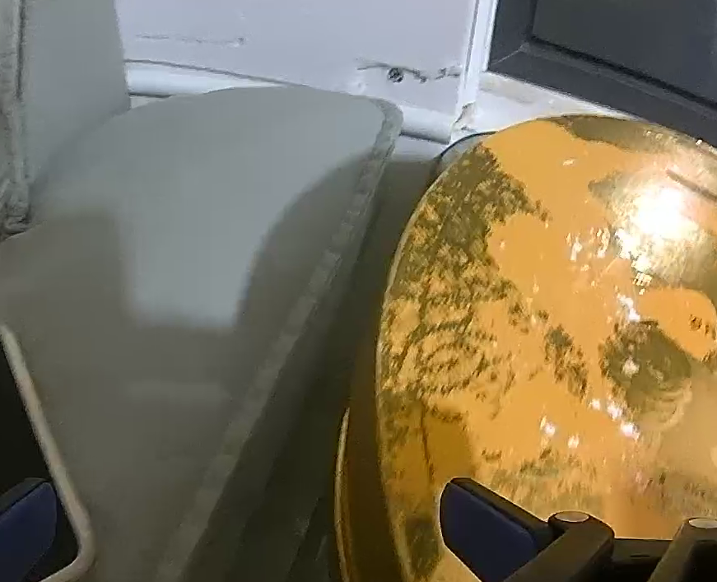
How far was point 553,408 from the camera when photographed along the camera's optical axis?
0.20 metres

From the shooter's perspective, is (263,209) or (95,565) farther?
(263,209)

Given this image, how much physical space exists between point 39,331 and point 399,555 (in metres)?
0.25

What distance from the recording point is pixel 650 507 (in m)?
0.18

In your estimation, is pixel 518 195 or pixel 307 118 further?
pixel 307 118

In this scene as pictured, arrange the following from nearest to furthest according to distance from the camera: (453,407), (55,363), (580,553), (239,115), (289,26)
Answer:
1. (580,553)
2. (453,407)
3. (55,363)
4. (239,115)
5. (289,26)

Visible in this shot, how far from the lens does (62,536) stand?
231 millimetres

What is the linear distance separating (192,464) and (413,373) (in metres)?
0.14

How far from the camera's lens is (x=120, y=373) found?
30.2cm

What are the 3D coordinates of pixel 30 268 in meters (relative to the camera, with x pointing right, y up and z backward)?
(-0.209, 0.017, -0.354)

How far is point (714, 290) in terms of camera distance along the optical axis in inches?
9.74

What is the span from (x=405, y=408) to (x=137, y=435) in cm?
16.0

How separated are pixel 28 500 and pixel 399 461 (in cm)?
10.5

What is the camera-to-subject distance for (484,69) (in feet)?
1.95

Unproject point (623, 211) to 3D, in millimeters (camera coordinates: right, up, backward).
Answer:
(124, 38, -264)

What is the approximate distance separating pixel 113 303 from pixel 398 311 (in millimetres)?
199

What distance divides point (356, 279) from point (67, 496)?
227 mm

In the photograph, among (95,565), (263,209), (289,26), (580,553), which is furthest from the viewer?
(289,26)

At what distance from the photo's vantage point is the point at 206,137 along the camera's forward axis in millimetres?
443

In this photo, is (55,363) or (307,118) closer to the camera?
(55,363)

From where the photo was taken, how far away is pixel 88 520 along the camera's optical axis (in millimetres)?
241

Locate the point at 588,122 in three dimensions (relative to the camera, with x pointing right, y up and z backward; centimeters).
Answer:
(12.4, 9.0, -30.2)

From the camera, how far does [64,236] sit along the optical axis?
0.37 m
